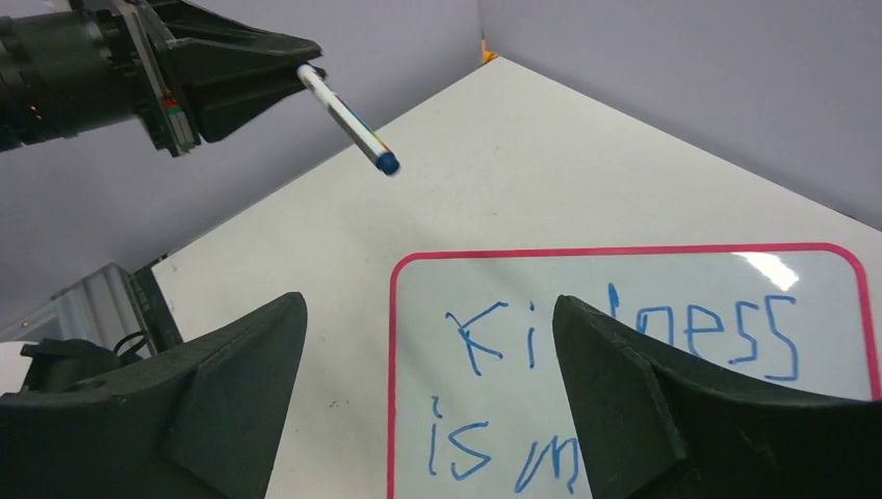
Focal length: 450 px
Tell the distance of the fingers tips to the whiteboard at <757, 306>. 296 millimeters.
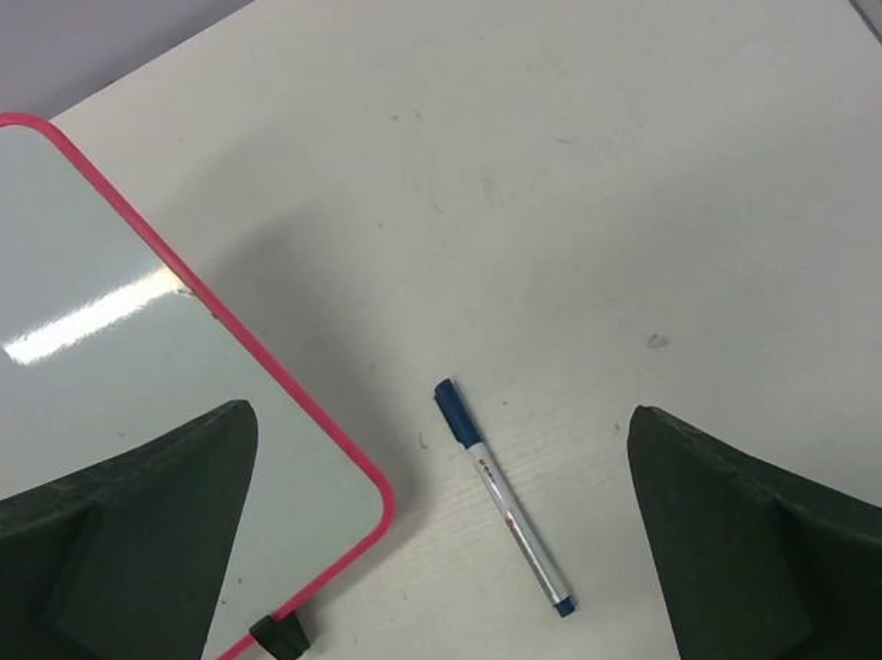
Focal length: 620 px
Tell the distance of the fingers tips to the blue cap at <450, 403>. 210 millimeters.
